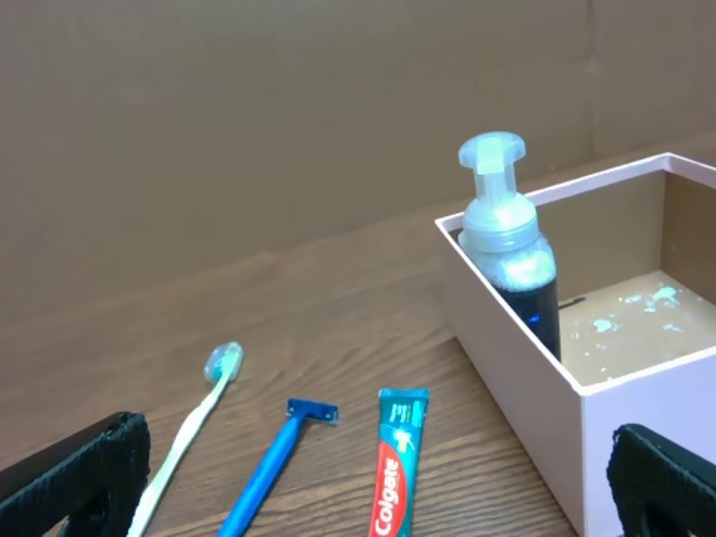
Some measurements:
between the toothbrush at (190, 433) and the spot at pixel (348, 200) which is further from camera The more distant is the spot at pixel (348, 200).
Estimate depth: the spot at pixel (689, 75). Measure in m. Approximately 0.592 m.
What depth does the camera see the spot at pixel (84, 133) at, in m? Looks like 0.527 m.
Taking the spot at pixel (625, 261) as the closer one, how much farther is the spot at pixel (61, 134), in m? Roughly 0.141 m.
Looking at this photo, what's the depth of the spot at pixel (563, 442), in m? 0.216 m from the camera.
